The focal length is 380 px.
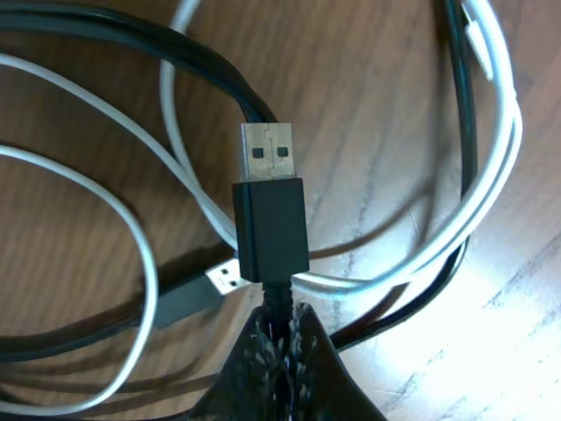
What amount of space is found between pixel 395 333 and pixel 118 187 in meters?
0.12

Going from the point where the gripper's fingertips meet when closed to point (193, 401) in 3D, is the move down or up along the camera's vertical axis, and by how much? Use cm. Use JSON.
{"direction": "down", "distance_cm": 4.3}

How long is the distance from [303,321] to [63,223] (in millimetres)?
95

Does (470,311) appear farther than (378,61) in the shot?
Yes

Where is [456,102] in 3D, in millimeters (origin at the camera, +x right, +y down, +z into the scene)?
(58, -36, 126)

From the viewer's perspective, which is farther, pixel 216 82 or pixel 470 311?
pixel 470 311

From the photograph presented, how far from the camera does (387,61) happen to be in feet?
0.40

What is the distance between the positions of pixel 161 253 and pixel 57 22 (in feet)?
0.26

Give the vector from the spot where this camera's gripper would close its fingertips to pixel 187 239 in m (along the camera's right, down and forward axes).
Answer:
(-0.031, -0.024, 0.039)

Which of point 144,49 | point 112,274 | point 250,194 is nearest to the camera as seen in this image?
point 250,194

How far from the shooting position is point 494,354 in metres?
0.15

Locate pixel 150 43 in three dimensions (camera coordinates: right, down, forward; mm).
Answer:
(-40, -50, 114)

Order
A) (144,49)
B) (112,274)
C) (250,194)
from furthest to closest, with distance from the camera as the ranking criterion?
1. (112,274)
2. (144,49)
3. (250,194)

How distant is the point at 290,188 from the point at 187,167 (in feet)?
0.16

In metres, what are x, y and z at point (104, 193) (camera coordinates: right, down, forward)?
(-0.060, -0.006, 0.128)

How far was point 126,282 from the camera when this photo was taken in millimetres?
138

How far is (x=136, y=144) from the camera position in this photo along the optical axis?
0.12 meters

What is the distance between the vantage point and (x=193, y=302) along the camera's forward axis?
0.13 m

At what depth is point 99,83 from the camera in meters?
0.12

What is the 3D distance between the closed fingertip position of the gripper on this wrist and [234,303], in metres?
0.05

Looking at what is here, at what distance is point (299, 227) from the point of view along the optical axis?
93 mm

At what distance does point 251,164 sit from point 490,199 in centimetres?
7.9

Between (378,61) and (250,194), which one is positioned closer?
(250,194)

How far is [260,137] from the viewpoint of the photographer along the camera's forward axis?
9.4cm

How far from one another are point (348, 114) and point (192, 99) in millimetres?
51

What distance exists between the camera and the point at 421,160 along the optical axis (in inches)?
5.15

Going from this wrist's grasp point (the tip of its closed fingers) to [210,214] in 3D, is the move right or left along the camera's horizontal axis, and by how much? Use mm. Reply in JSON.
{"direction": "left", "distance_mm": 22}
